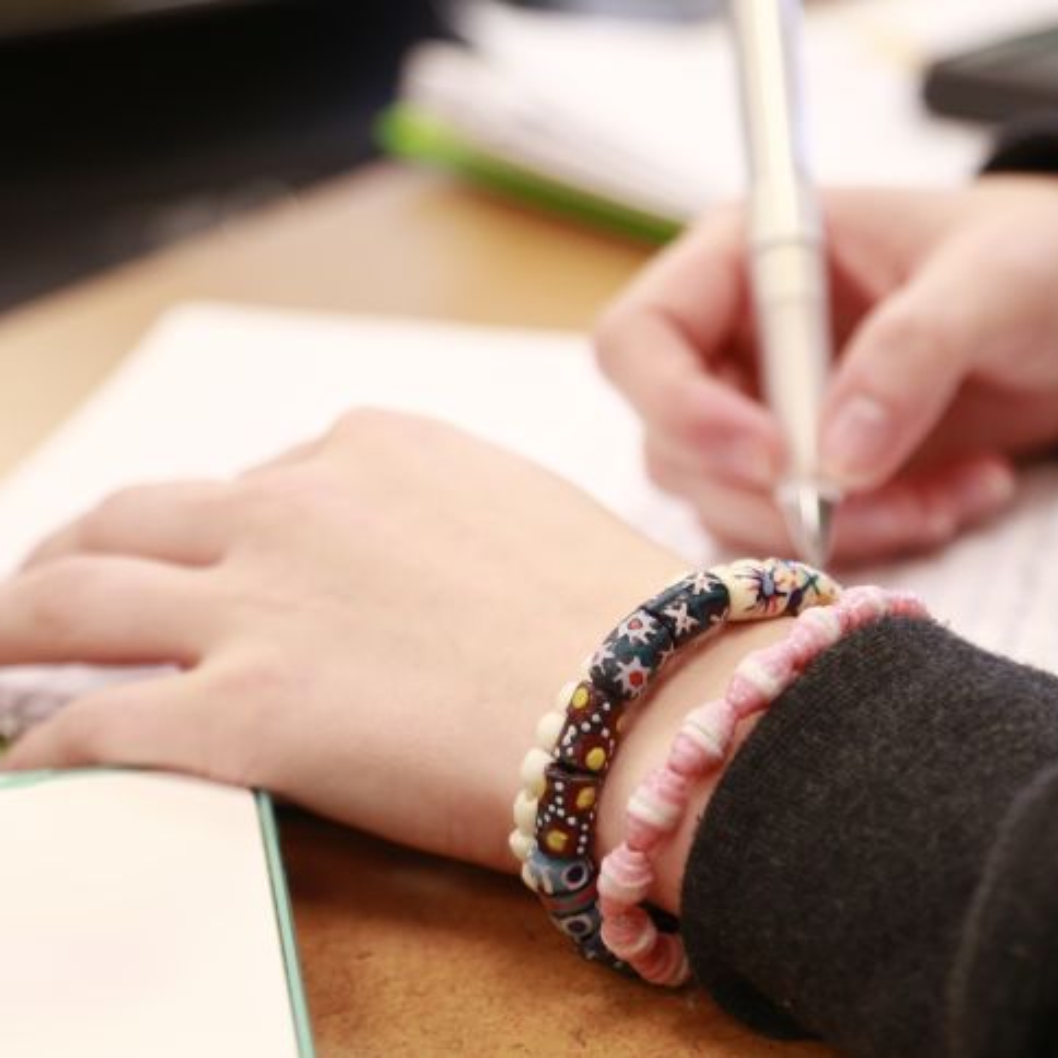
Prompt: Range to the spot at pixel (372, 597) in centimeters?
Response: 44.5 cm

Prompt: what depth is the beaded bracelet near (602, 724) at
[centimeters]
Response: 41.3 cm

Prompt: In three-dimensional space, how far apart are the beaded bracelet near (602, 724) and the pink beaded bracelet near (707, 761) in centimeters?
Response: 1.9 cm

Prompt: Distance between the spot at pixel (468, 361) and the spot at pixel (440, 641) please
[centimeters]
Response: 16.5 cm

Prompt: Is the spot at pixel (440, 641) or is the spot at pixel (468, 361) the farther one from the camera?
Response: The spot at pixel (468, 361)

Prompt: Roughly how far is the spot at pixel (381, 807) from the spot at pixel (372, 597) in the actual scene in centimeters?
Response: 3.7 cm

